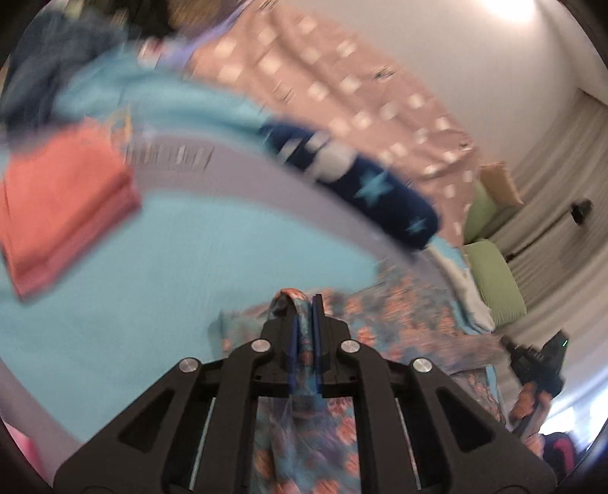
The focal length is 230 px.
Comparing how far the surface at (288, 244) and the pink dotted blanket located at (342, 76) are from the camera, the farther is the pink dotted blanket located at (342, 76).
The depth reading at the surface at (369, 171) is 36.2 centimetres.
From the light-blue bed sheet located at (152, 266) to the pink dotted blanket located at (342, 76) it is 94.3 centimetres.
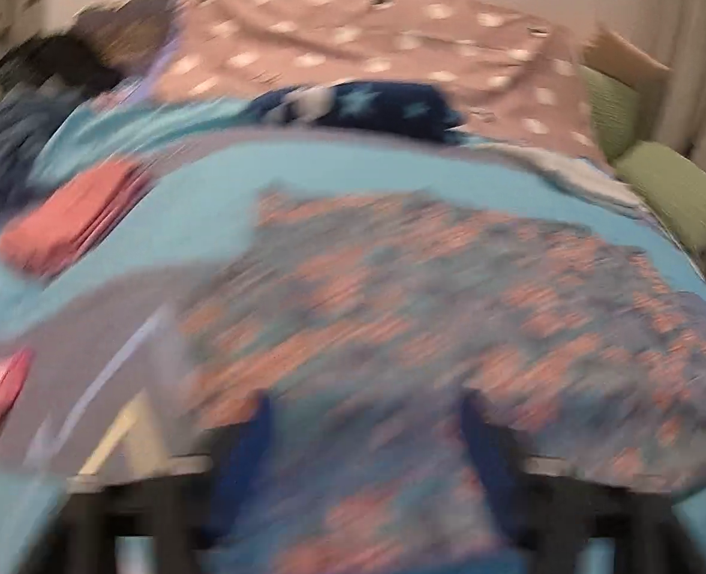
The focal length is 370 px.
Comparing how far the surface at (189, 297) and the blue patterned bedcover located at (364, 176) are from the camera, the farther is the blue patterned bedcover located at (364, 176).
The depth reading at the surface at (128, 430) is 14.0 centimetres.
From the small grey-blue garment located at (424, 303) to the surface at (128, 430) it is 16.8 centimetres.
